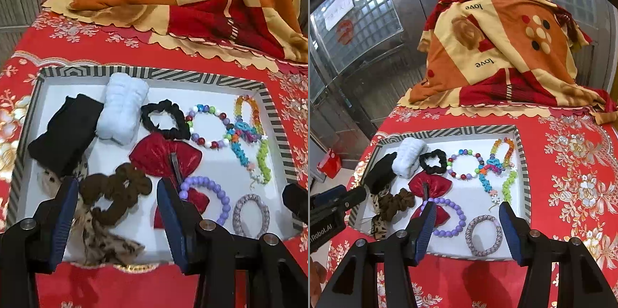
Input: Compare the depth of the brown scrunchie located at <115, 189> and the black scrunchie located at <164, 118>. Which is farther?
Output: the black scrunchie
Input: dist the spot at pixel <7, 47> to the red bow clip located at <164, 156>?
Output: about 903 mm
Input: For my depth test, please say which of the red bow clip located at <164, 156> and the spot at pixel <7, 47> is the farther object.
Output: the spot at pixel <7, 47>
Input: Please compute the straight-line distance between the black scrunchie located at <164, 118> and the brown scrunchie located at <115, 189>.
Output: about 116 mm
Input: farther from camera: the spot at pixel <176, 87> or the spot at pixel <158, 214>?
Output: the spot at pixel <176, 87>
Input: How much is the distance from the spot at pixel <151, 154> to the spot at pixel <158, 214>?
Output: about 67 mm
Input: Compute the depth of the spot at pixel <220, 122> in camera coordinates.
Output: about 299 mm
